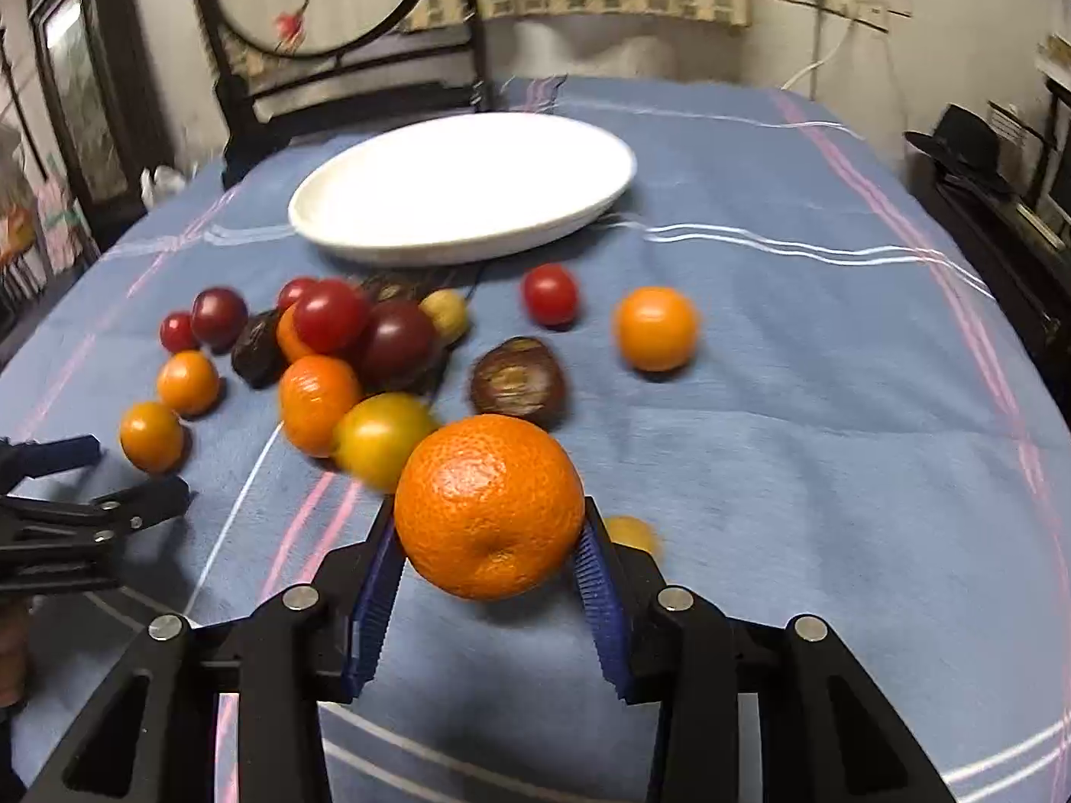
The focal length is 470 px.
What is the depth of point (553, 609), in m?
0.141
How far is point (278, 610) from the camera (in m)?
0.067
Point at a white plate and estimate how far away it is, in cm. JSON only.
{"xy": [459, 189], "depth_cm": 35.2}
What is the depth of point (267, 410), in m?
0.222
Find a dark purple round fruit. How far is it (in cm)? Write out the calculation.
Position in the image: (400, 341)
Opposite edges: (363, 333), (432, 358)
Size in pixels = √((432 − 363)² + (358 − 333)²) = 73 px
True size ≈ 3.2 cm
Distance = focal length × true size ÷ size in pixels = 470 × 3.2 ÷ 73 = 20.6 cm
